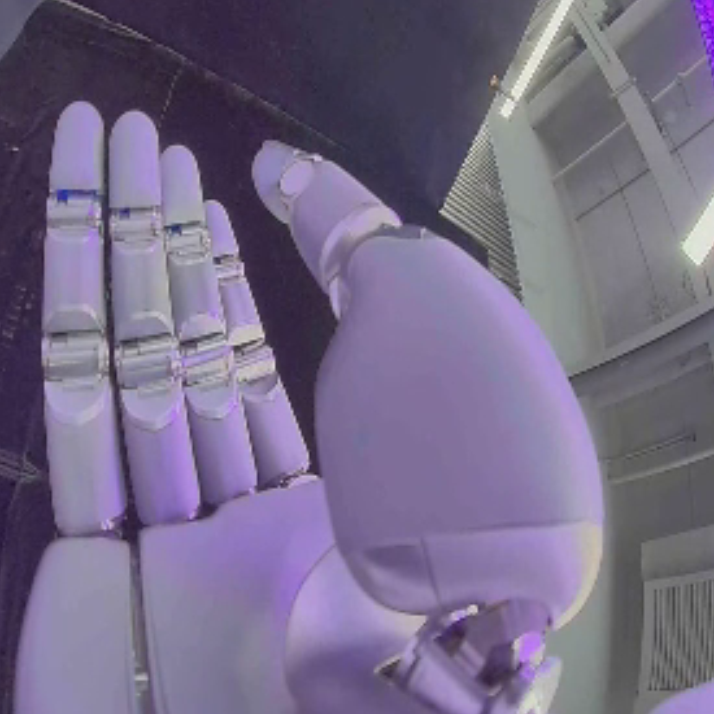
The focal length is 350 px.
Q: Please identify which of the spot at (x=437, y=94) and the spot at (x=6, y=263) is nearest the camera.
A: spot at (x=6, y=263)
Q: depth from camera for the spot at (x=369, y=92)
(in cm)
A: 85.3
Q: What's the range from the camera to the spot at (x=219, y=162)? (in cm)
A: 71.8
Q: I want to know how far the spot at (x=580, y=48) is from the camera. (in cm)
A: 227.9
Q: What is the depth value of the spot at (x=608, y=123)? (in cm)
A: 226.2
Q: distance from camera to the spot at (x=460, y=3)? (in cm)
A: 74.5
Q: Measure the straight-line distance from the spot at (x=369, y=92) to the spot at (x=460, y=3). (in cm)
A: 34.3
